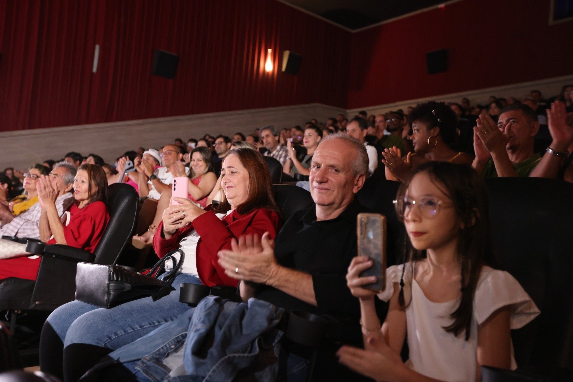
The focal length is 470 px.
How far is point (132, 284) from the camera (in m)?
1.667
